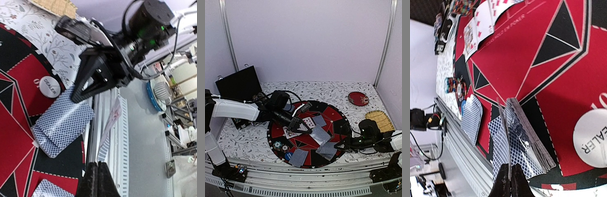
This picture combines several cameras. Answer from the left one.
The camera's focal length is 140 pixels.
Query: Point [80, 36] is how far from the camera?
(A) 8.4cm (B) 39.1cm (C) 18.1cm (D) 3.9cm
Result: (C) 18.1cm
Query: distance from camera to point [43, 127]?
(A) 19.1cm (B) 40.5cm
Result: (A) 19.1cm
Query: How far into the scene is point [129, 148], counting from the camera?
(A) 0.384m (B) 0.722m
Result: (A) 0.384m
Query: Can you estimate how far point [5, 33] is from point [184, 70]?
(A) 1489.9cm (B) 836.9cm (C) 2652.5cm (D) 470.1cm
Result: (D) 470.1cm
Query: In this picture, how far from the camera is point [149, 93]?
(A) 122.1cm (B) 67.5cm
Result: (B) 67.5cm
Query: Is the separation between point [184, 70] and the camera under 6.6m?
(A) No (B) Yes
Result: (B) Yes
